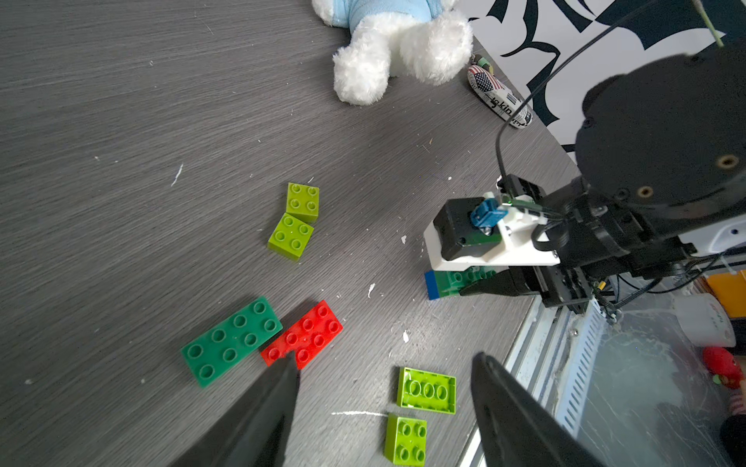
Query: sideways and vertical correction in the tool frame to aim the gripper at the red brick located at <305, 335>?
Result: Left by 6.4 cm, down by 9.3 cm
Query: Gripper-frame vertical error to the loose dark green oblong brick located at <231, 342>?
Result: Down by 7.8 cm
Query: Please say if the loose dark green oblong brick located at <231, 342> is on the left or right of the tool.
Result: Left
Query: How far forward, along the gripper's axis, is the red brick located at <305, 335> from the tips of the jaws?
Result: 9.8 cm
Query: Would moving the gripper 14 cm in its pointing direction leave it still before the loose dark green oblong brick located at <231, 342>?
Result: No
